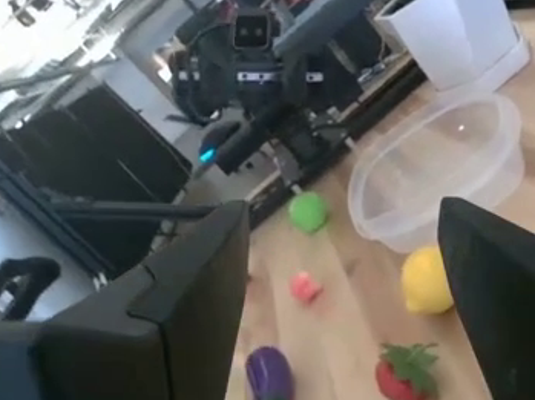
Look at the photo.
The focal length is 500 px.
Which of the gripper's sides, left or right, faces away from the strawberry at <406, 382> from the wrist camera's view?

left

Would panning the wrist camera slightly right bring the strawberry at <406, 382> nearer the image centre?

yes

